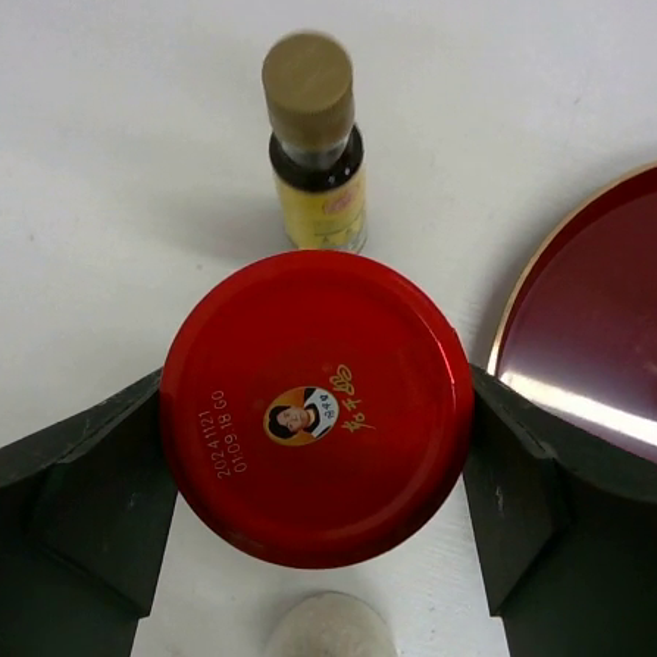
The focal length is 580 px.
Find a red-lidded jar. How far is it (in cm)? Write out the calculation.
Position in the image: (316, 378)
Edges: (316, 252), (316, 568)
Span in pixels = 568 - 252 = 316 px
Actual span ~ 6.5 cm
Depth = focal length * actual span / span in pixels = 580 * 6.5 / 316 = 11.9 cm
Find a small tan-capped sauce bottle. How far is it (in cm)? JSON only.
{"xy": [316, 149], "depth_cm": 19.3}
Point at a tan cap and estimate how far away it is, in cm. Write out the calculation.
Position in the image: (307, 68)
Edges: (305, 32), (310, 148)
Span in pixels = sqrt((310 - 305)**2 + (148 - 32)**2) = 116 px
Actual span ~ 3.5 cm
Depth = focal length * actual span / span in pixels = 580 * 3.5 / 116 = 17.5 cm
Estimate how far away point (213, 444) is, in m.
0.117
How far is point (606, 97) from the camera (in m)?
0.336
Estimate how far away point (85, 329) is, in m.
0.312
